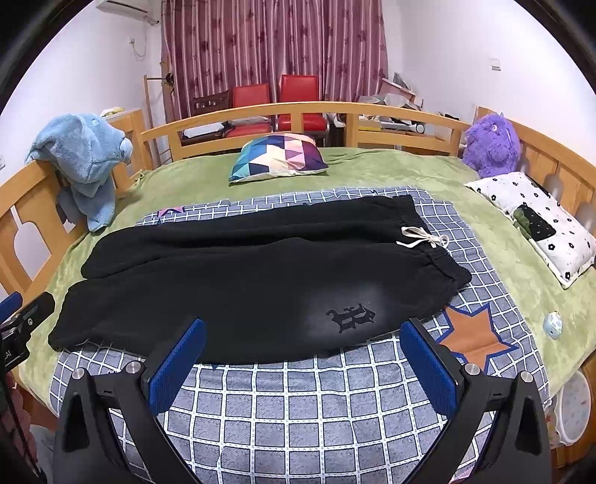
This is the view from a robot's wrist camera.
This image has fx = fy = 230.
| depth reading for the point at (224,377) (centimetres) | 28.2 |
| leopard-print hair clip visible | No |
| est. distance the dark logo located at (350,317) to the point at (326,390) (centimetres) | 12.3 |
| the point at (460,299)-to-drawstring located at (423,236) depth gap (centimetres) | 10.1 |
